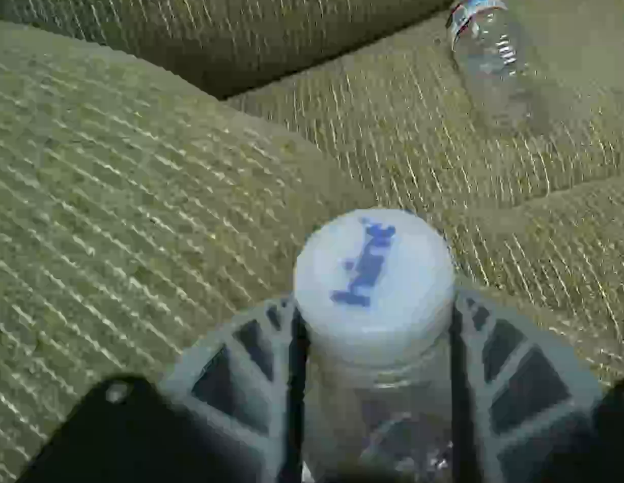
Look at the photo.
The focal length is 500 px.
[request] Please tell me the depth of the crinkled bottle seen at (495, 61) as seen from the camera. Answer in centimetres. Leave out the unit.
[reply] 42.4
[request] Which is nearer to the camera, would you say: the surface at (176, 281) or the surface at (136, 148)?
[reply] surface at (176, 281)
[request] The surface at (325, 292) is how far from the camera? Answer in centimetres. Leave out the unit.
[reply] 11.2
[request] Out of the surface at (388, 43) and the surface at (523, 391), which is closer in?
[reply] surface at (523, 391)
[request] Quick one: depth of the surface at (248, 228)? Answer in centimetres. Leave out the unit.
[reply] 20.0
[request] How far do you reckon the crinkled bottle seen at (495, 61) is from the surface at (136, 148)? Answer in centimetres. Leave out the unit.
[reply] 34.6
